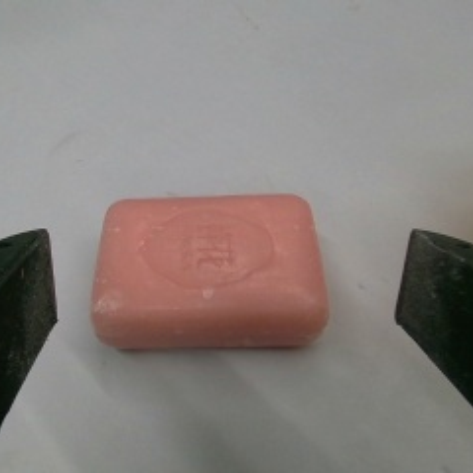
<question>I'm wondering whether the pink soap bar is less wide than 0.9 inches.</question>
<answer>no</answer>
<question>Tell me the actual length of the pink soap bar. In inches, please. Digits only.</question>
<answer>2.9</answer>
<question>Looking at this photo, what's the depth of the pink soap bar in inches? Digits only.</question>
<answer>5.4</answer>
